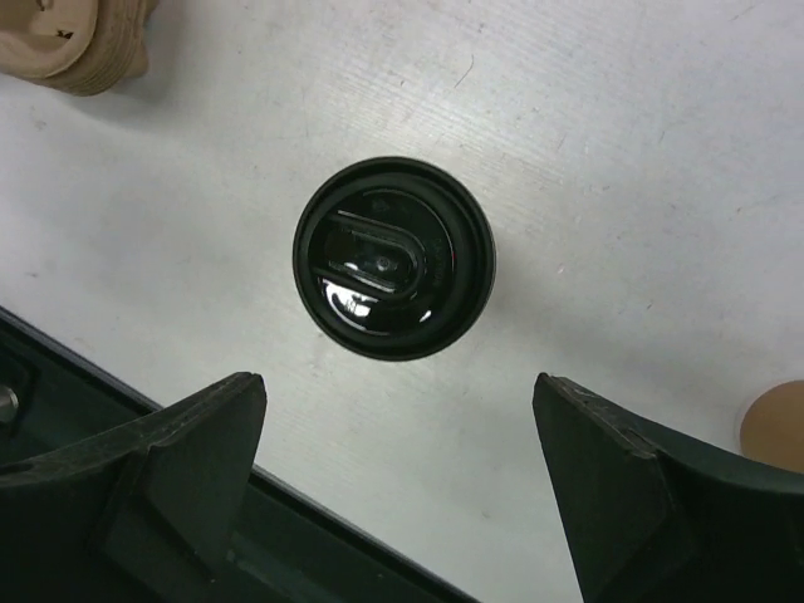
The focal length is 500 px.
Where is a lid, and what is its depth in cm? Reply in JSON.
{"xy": [395, 244], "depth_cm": 20.1}
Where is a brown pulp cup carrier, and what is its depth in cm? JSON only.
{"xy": [77, 47], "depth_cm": 24.9}
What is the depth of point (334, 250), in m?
0.205
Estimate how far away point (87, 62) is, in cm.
25.9
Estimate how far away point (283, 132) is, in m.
0.309
